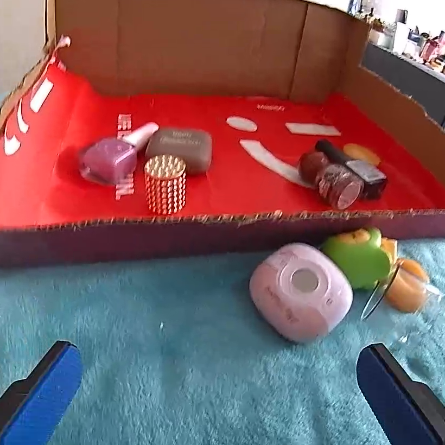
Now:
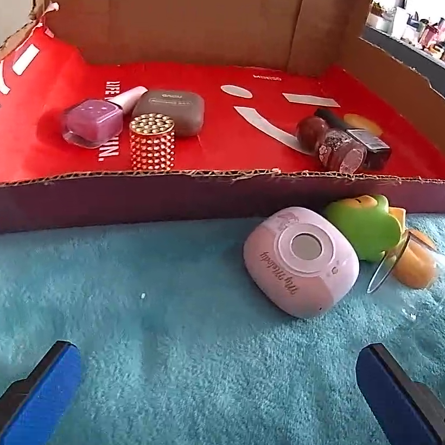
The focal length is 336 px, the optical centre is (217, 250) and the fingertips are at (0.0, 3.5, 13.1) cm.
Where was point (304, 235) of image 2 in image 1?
[303, 271]
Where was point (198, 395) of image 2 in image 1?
[211, 411]
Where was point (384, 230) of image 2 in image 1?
[376, 262]
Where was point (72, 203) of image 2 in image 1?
[95, 243]
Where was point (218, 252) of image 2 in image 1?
[227, 286]
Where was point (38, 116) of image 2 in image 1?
[56, 154]
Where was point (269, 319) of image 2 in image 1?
[273, 345]
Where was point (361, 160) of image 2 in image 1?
[358, 192]
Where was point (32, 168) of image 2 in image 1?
[55, 207]
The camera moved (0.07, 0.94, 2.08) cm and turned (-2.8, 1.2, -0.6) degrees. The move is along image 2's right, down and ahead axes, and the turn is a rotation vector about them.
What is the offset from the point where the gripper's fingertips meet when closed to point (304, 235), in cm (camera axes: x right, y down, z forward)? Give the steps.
In image 1: (303, 271)
Lens distortion: small
With the camera's turn undone = (303, 271) rotated by (2.8, -1.2, 0.6) degrees = (295, 255)
Disparity in y = 255 - 235 = 20 px
Pixels from centre = 255 - 250 = 5 px
Depth = (focal length × move down - pixels from centre × move ahead) / disparity = (336 × 0.94 - 5 × 2.08) / 20 = (315.84 - 10.4) / 20 = 305.44 / 20 = 15.3 cm
Right of the camera = (x - centre x) × depth / focal length = (304 - 217) × 15.3 / 336 = 4.0 cm
Down from the camera = (y - centre y) × depth / focal length = (235 - 250) × 15.3 / 336 = -0.7 cm
Offset = (right, down, depth) - fingertips = (4.0, -0.7, 15.3) - (0.0, 3.5, 13.1) = (4.0, -4.2, 2.2) cm
Is that point where the fingertips would close? no
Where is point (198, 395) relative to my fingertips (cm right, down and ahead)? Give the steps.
In image 1: (211, 411)
Lens distortion: too large to triangulate
Estimated depth ≈ 11.7 cm
Right of the camera ≈ -0.7 cm
Down from the camera ≈ 5.4 cm
Offset = (right, down, depth) - fingertips = (-0.7, 5.4, 11.7) - (0.0, 3.5, 13.1) = (-0.7, 1.9, -1.4) cm
Is that point where the fingertips would close? maybe
